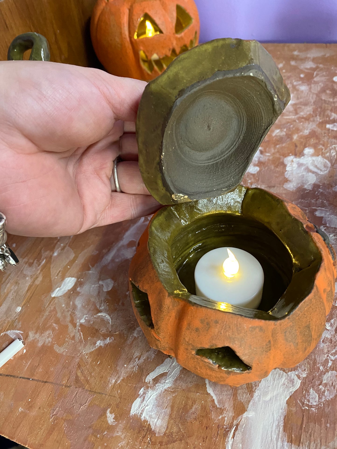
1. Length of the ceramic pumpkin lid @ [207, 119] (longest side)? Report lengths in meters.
0.086 meters
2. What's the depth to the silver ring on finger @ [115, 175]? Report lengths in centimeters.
33.0 centimeters
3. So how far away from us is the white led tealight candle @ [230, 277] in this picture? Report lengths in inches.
10.3 inches
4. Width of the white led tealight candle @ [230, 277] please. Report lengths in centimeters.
3.5 centimeters
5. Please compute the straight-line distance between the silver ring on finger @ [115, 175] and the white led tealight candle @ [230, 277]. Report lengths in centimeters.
10.9 centimeters
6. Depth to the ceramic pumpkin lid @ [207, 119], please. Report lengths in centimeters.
25.8 centimeters
